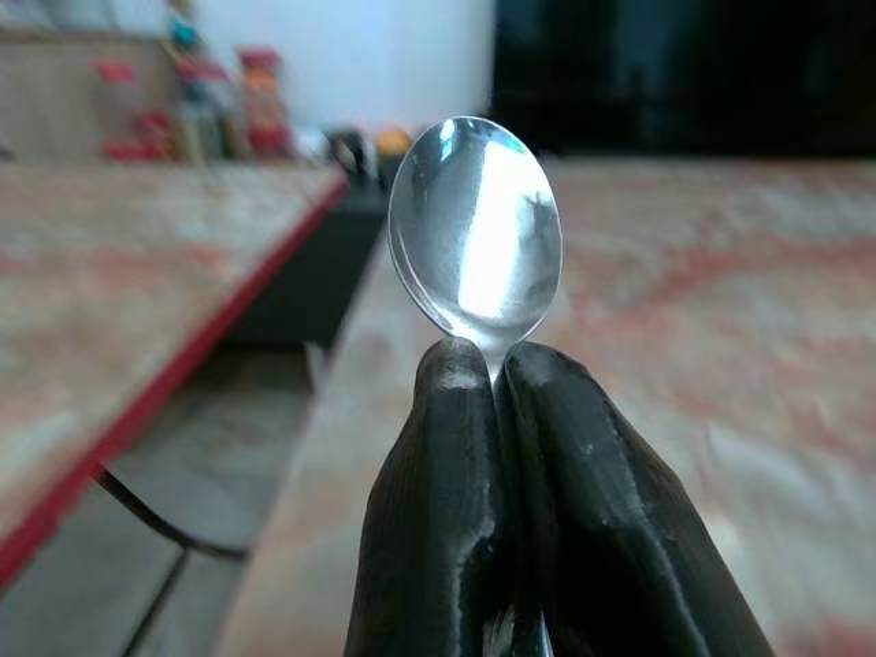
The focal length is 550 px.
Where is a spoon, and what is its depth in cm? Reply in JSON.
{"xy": [475, 225], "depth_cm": 12.2}
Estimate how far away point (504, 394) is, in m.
0.088
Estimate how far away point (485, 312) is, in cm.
11.9
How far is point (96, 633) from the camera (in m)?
0.837
